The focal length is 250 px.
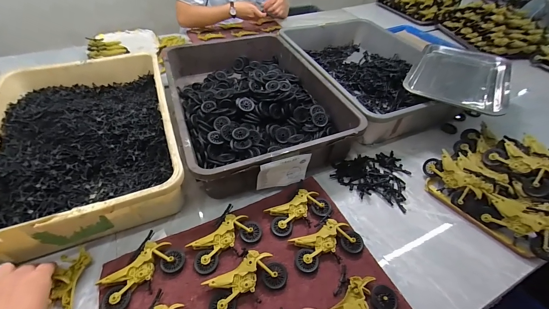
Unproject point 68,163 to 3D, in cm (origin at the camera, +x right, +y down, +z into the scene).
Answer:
(-40.2, 1.7, 49.5)

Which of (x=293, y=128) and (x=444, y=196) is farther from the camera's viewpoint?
(x=293, y=128)

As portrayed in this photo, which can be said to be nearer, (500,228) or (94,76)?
(500,228)

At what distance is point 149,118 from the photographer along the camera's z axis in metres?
0.582

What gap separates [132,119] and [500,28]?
1.208 meters

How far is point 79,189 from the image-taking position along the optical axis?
486 mm

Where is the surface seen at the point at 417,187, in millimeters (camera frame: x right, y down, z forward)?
(294, 67, 524)

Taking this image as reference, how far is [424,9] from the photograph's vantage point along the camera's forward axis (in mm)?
1129

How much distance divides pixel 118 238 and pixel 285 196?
0.994 ft

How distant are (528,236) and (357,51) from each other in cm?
74.0

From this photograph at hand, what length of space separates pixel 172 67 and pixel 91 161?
38.5 cm

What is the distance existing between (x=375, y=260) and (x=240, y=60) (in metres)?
0.679

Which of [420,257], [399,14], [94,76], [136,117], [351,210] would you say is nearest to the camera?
[420,257]

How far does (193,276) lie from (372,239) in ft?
1.002

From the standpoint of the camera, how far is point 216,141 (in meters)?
0.544

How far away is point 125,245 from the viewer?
1.416 feet

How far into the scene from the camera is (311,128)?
59.4 cm

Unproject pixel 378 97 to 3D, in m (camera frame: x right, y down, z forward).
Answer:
(0.297, -0.164, 0.727)

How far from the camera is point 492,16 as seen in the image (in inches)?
35.38

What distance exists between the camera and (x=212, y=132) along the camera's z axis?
21.64 inches

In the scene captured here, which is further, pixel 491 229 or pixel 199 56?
pixel 199 56

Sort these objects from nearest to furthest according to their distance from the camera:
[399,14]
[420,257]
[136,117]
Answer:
1. [420,257]
2. [136,117]
3. [399,14]

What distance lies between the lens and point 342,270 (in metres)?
0.403
